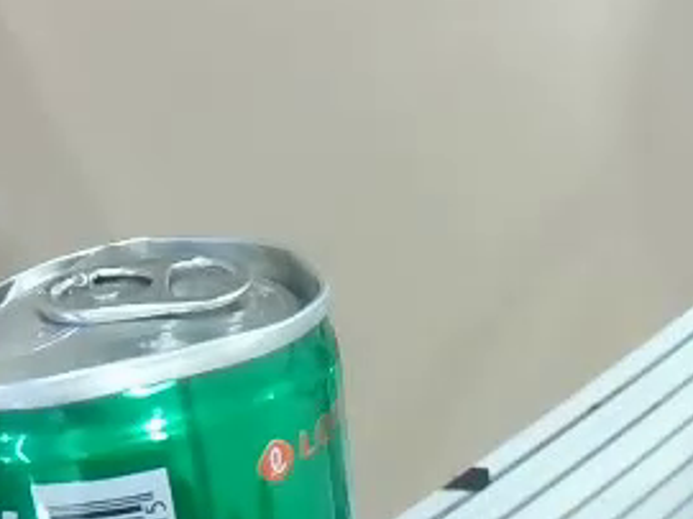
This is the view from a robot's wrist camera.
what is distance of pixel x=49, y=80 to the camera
353 mm

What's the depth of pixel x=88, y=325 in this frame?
95 mm

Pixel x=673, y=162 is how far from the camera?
562 mm

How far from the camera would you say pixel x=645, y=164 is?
545 mm

